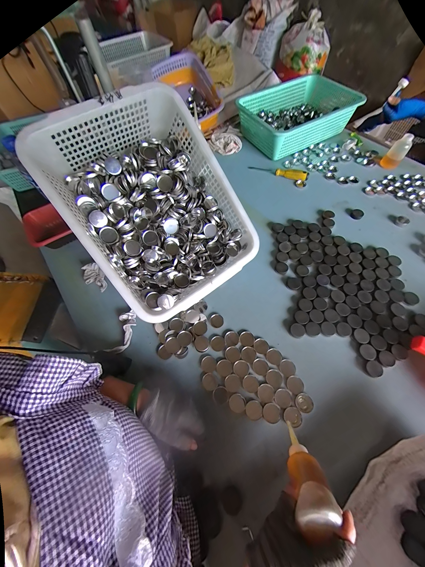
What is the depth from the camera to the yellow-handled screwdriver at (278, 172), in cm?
73.6
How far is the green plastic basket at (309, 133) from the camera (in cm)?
80.5
